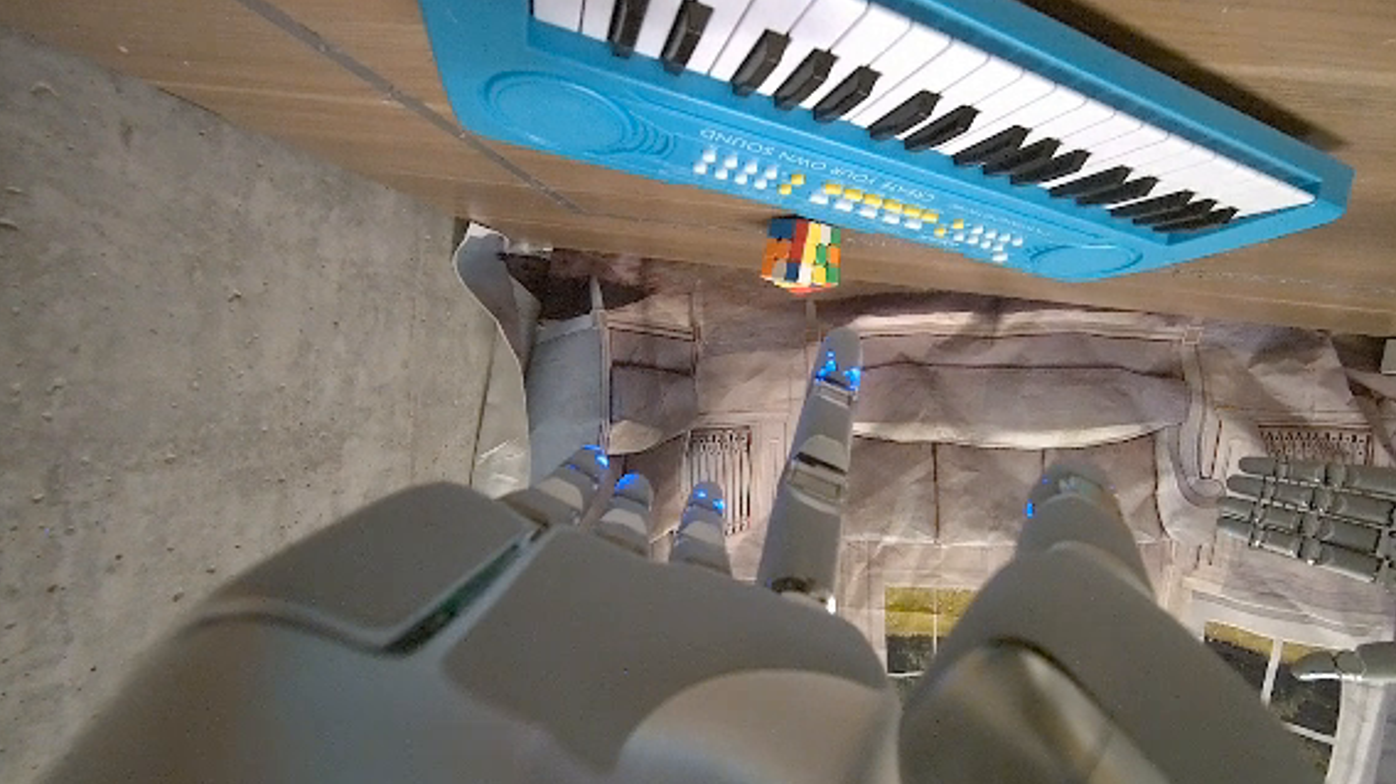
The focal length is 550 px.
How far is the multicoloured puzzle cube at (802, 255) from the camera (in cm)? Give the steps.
True size ≈ 7.4 cm
Edge pixels: (765, 255), (839, 255)
Apparent size = 839 - 765 = 74 px
Distance = focal length · true size / apparent size = 550 · 7.4 / 74 = 55.0 cm
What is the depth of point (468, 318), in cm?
83.6
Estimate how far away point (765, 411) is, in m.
0.85
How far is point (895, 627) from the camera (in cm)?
85.6
